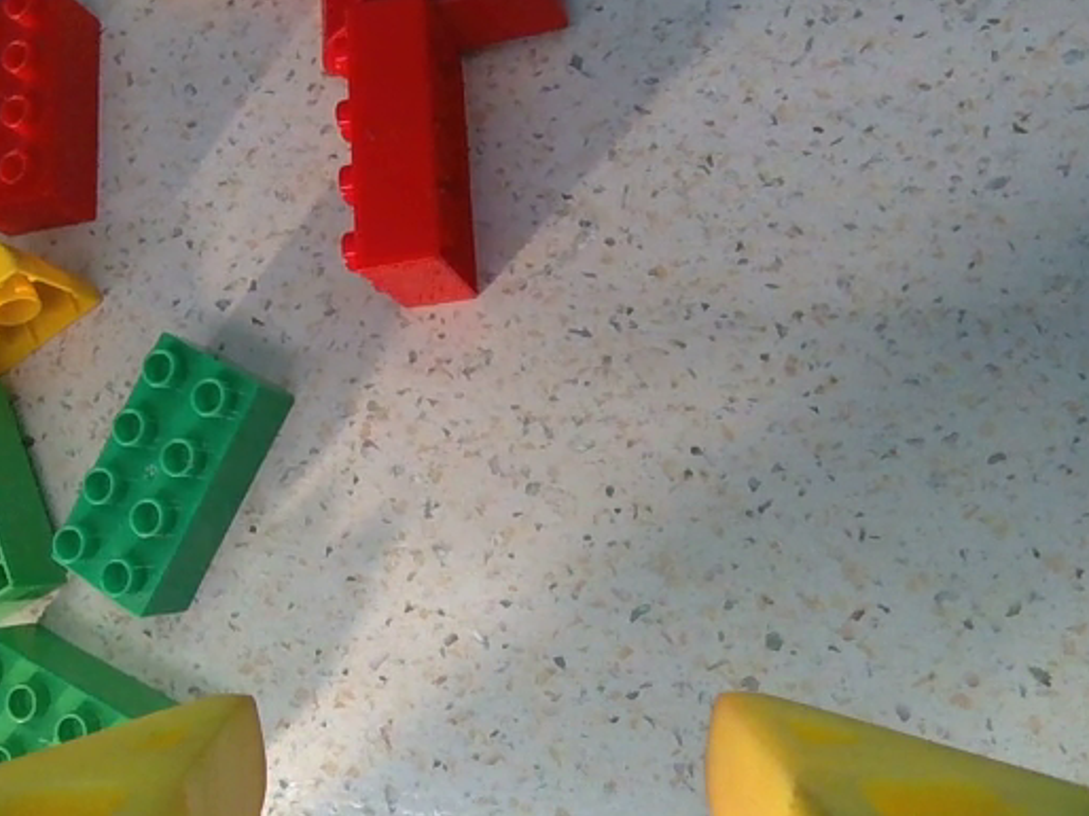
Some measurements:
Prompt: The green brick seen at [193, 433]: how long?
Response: Around 6.1cm long.

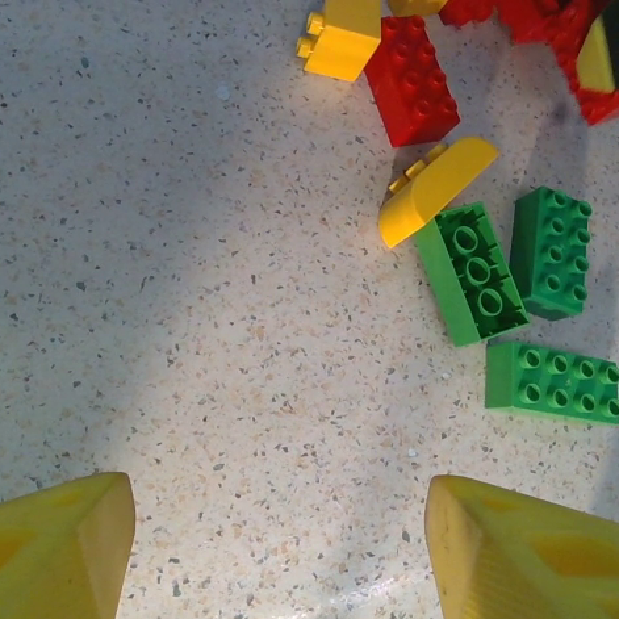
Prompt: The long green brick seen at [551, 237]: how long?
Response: Around 6.6cm long.

